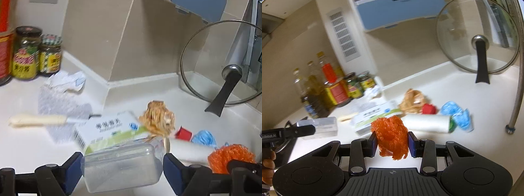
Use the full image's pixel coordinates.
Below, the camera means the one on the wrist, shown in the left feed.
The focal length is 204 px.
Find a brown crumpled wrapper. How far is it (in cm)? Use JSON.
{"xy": [157, 118], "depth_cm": 40.9}
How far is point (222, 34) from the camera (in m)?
0.659
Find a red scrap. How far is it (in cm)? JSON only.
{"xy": [183, 133], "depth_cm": 40.4}
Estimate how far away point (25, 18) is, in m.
0.420
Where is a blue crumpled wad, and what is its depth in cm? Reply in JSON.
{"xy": [205, 139], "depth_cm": 41.0}
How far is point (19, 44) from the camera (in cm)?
39.3
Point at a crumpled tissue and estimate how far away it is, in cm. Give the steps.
Position in the image: (66, 80)
Edge pixels: (64, 92), (65, 71)
Span in the image = sqrt((65 - 64)**2 + (92 - 71)**2) = 21 px
Real span ~ 4.6 cm
Depth = focal length * real span / span in the image = 204 * 4.6 / 21 = 44.7 cm
